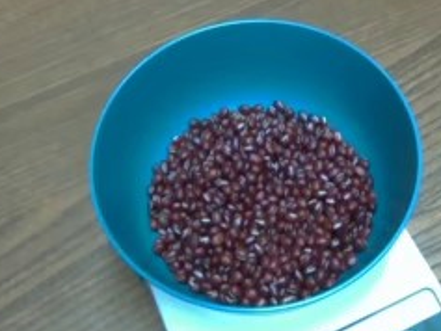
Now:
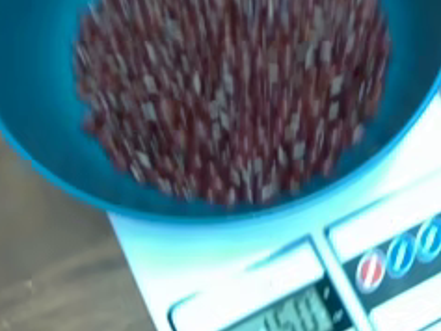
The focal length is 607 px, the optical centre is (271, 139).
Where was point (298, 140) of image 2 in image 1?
[310, 263]
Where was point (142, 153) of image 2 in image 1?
[197, 270]
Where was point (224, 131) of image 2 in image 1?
[257, 255]
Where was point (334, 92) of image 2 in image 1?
[335, 231]
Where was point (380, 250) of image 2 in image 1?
out of view
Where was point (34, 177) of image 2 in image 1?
[104, 292]
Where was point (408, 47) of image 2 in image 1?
[387, 200]
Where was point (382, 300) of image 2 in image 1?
out of view
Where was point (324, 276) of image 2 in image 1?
out of view
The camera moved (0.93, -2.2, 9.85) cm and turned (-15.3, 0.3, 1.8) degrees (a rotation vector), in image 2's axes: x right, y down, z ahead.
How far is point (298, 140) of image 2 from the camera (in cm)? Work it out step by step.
Same point in image 1: (310, 263)
Lens distortion: small
With the camera's turn undone = (310, 263) rotated by (15.3, -0.3, -1.8) degrees = (307, 98)
Disparity in y = 98 - 140 = -42 px
Pixels from centre = 98 - 139 = -41 px
Depth = (focal length * move down - pixels from centre * move ahead) / disparity = (607 * (-2.2) - (-41) * 9.85) / (-42) = (-1335.4 - (-403.85)) / (-42) = -931.55 / (-42) = 22.2 cm
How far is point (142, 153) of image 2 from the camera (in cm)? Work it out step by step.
Same point in image 1: (197, 270)
Lens distortion: small
With the camera's turn undone = (197, 270) rotated by (15.3, -0.3, -1.8) degrees = (197, 108)
Disparity in x = 197 - 142 = 55 px
Pixels from centre = 197 - 271 = -74 px
Depth = (focal length * move right - pixels from centre * move ahead) / disparity = (607 * 0.93 - (-74) * 9.85) / 55 = (564.51 - (-728.9)) / 55 = 1293.41 / 55 = 23.5 cm
